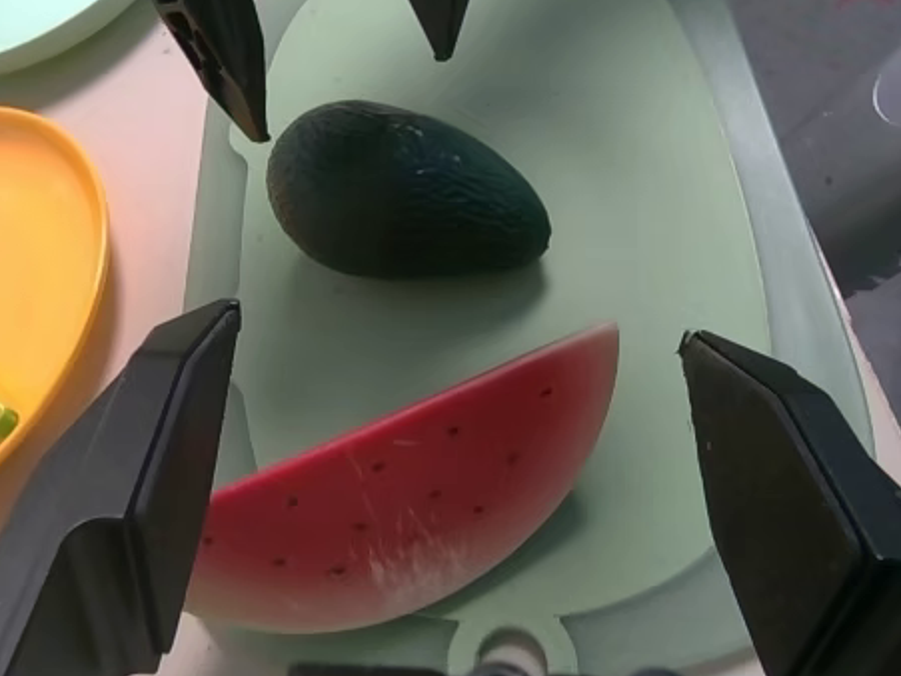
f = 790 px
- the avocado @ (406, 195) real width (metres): 0.055
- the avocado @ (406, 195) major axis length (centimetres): 9.3
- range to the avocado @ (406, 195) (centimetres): 23.9
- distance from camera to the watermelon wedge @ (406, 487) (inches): 7.5
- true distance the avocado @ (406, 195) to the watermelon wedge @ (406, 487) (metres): 0.091
